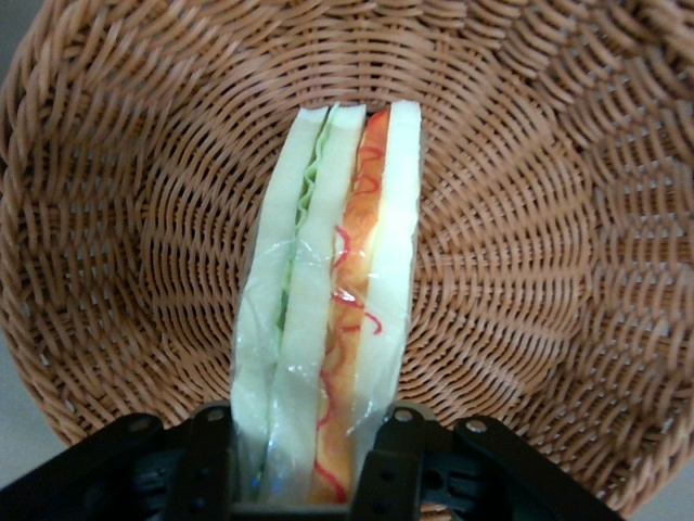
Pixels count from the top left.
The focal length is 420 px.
Q1. Between the sandwich @ <331, 293> and the basket @ <521, 271>, what's closest to the camera?
A1. sandwich

Q2. How far off is the spot at pixel <504, 358> from whoever took this picture, in centimeters? Number only.
A2. 20.1

Q3. The spot at pixel <638, 321> and the spot at pixel <398, 351>: which one is nearer to the camera?
A3. spot at pixel <398, 351>

Q4. Is the distance from the camera to the spot at pixel <132, 415> smaller than the distance from the camera to the spot at pixel <168, 246>?
A4. Yes

